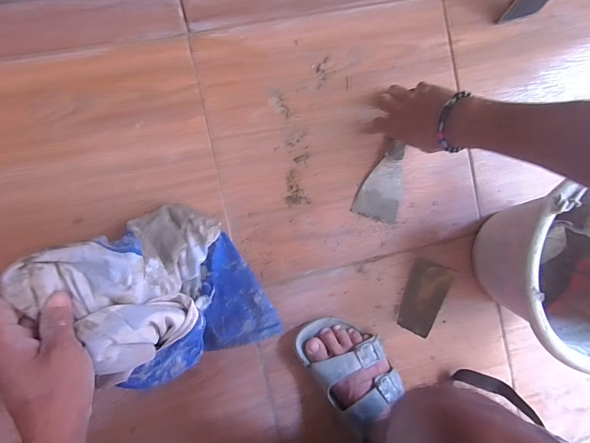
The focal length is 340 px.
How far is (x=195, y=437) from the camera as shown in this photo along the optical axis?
49.6cm

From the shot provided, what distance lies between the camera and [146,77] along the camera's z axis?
1.487ft

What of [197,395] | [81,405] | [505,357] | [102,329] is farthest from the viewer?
[505,357]

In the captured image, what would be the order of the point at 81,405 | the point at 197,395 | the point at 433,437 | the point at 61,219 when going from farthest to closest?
1. the point at 197,395
2. the point at 61,219
3. the point at 81,405
4. the point at 433,437

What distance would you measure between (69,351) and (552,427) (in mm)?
747

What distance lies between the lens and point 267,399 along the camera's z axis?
19.94 inches

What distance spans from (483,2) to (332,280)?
479mm

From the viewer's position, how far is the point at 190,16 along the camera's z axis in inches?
17.05

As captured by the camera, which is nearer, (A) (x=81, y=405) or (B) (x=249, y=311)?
(A) (x=81, y=405)

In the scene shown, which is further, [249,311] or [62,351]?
[249,311]

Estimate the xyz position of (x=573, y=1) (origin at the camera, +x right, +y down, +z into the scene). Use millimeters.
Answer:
(437, -347, 553)

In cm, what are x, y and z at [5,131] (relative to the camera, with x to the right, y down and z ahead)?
(-36.9, -11.4, 41.2)

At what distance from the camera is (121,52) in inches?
17.57

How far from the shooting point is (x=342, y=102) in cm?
50.8

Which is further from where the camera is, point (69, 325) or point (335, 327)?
point (335, 327)

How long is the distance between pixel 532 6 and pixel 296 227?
19.43 inches

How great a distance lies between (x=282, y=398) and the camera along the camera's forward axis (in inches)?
20.03

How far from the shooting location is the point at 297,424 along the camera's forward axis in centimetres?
51.3

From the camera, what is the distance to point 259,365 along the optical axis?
505 millimetres

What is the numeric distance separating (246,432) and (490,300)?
43.3cm

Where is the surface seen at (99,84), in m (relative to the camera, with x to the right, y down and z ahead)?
(-0.264, -0.184, 0.442)

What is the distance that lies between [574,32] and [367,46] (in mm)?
343
